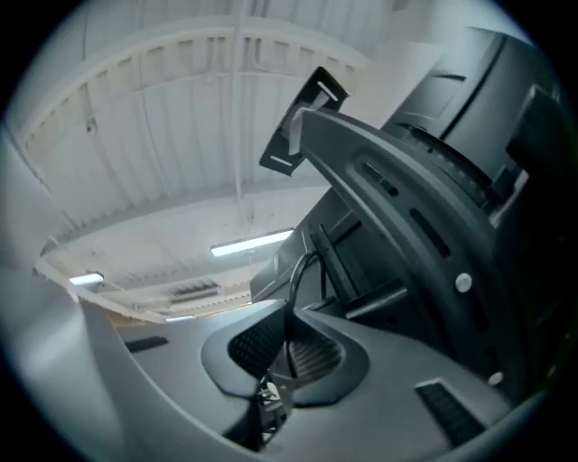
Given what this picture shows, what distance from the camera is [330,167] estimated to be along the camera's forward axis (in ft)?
0.508

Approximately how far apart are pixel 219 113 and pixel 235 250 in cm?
159.8

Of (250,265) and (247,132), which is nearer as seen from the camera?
(247,132)

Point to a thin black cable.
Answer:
(302, 267)

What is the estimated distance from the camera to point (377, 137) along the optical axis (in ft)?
0.351

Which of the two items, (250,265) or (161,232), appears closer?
(161,232)

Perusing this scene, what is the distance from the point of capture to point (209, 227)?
191.0cm

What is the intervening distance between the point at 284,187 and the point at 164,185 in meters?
1.407

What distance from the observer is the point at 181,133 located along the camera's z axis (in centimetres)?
89.8

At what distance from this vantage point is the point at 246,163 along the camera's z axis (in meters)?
1.417

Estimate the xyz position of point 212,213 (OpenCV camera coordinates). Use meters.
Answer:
(-1.050, -0.229, 1.742)

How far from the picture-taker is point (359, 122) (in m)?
0.124

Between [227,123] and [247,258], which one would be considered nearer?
[227,123]

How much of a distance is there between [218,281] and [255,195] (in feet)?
9.768

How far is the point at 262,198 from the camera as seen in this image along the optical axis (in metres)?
1.656

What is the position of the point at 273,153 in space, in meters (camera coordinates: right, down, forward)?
(-0.041, -0.199, 0.329)

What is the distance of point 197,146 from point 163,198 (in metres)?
0.755

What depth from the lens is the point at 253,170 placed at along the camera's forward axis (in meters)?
1.514
